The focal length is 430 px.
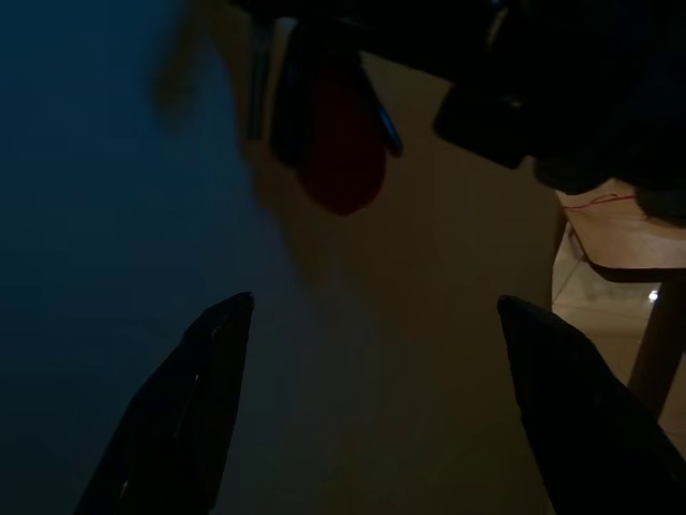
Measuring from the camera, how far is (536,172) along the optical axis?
131 mm

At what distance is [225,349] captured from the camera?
0.088 m

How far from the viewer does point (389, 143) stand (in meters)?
0.160

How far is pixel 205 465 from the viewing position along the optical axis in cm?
7.4

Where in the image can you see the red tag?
(340,145)

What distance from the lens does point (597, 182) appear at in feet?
0.408

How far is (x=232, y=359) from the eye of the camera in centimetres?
9.2

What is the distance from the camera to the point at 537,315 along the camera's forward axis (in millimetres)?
92

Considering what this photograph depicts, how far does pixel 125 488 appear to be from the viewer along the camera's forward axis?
59 millimetres
